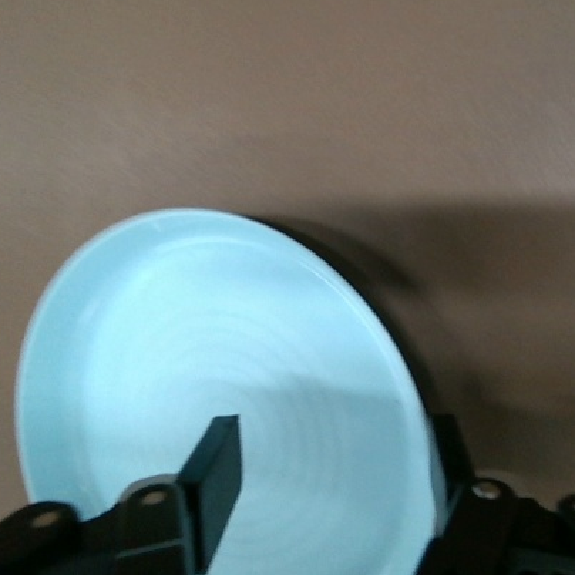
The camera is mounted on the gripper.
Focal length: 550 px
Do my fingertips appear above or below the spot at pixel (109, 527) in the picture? above
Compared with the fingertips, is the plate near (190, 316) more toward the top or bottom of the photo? top
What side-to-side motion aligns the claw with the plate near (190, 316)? 6.2 centimeters to the left
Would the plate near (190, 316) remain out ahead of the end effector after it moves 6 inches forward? no
